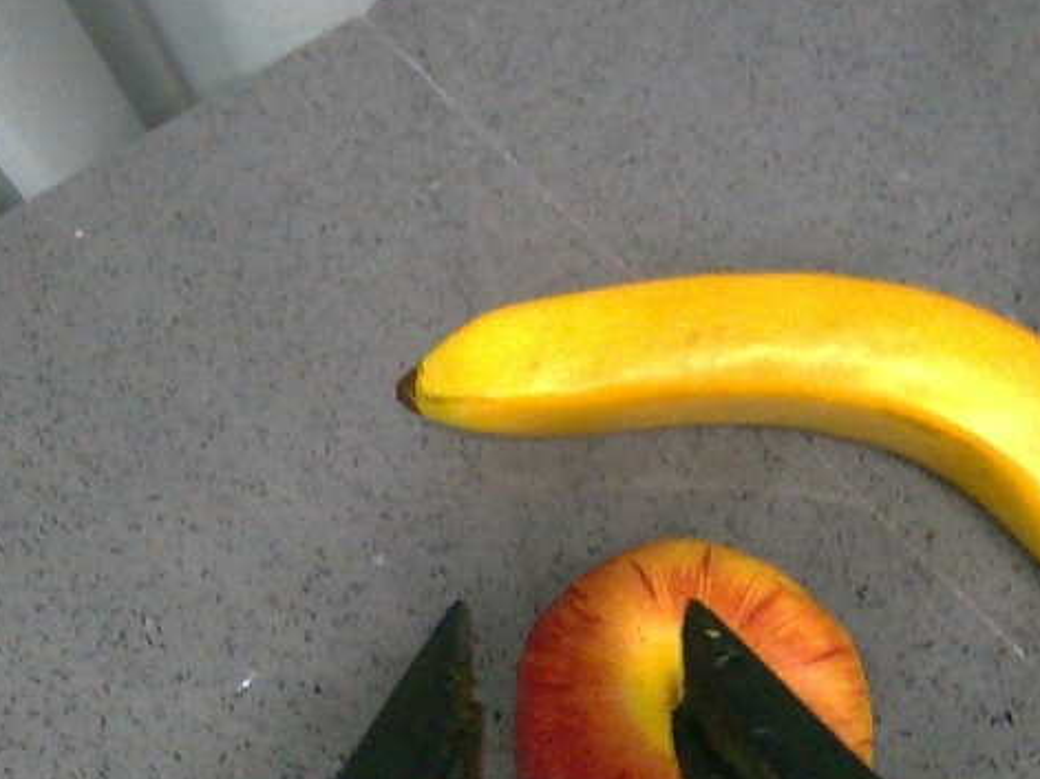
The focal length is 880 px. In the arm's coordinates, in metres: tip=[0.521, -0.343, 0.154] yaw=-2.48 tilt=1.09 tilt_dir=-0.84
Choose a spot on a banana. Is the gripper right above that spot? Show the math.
Banana: pixel (915, 371)
Going straight down, the gripper lands at: (567, 725)
Gap right in the picture ≈ 0.080 m
Gap up in the picture ≈ 0.081 m
Picture right, in the arm's axes = (cos(yaw), sin(yaw)) = (cos(-2.48), sin(-2.48)) = (-0.789, -0.614)
Picture up, in the arm's axes = (-sin(yaw), cos(yaw)) = (0.614, -0.789)
Move = gap right * picture right + gap up * picture up = 0.080 * (-0.789, -0.614) + 0.081 * (0.614, -0.789) = (-0.013, -0.113) m
Target = tip + move = (0.521, -0.343) + (-0.013, -0.113) = (0.508, -0.456) m
Length of the move = sqrt((-0.013)^2 + (-0.113)^2) = 0.114 m
Lined up (within 0.02 m)? 0.114 >= 0.02, so no
